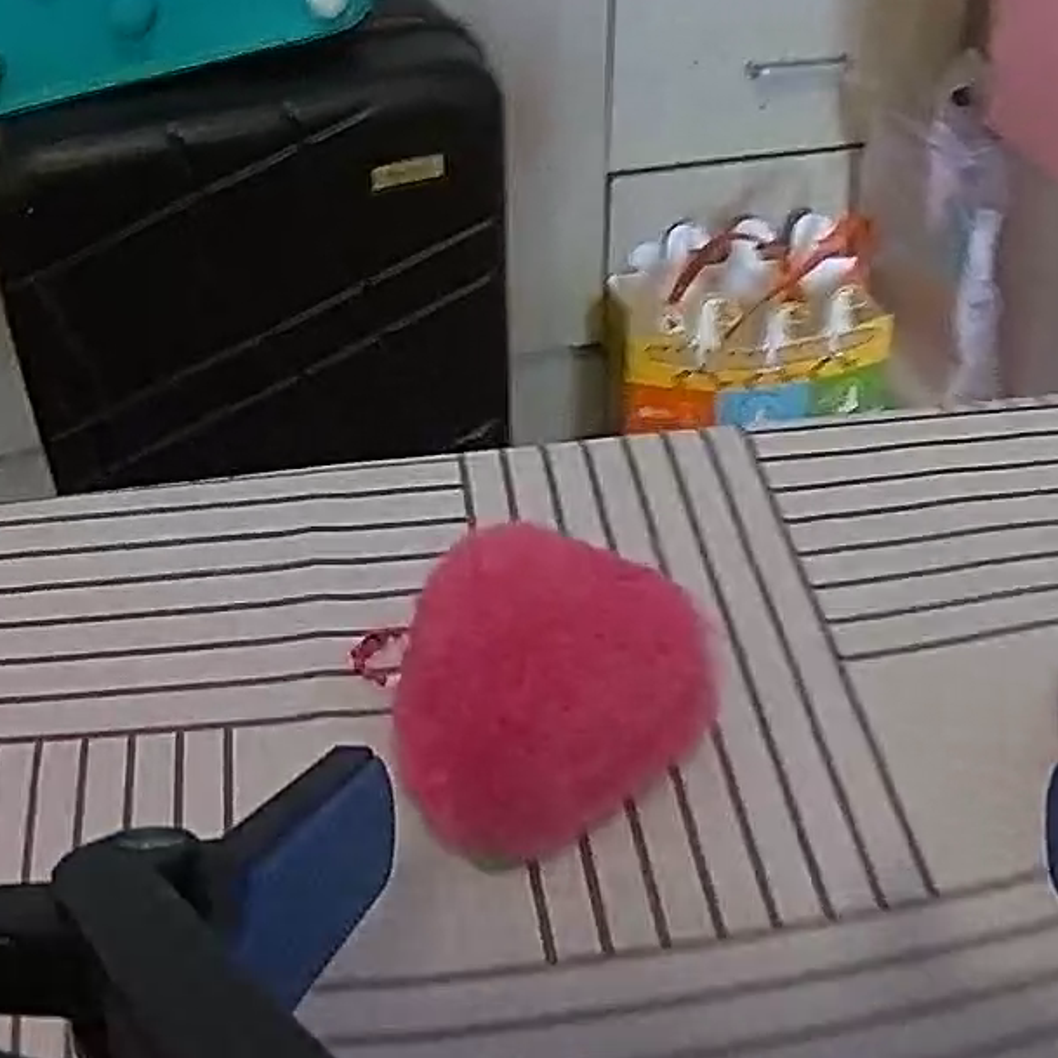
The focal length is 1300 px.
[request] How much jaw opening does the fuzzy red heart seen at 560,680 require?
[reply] Around 54 mm across.
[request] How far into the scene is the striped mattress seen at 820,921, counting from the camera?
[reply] Roughly 226 mm from the viewpoint.
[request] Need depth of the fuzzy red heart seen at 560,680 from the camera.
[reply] The depth is 223 mm.
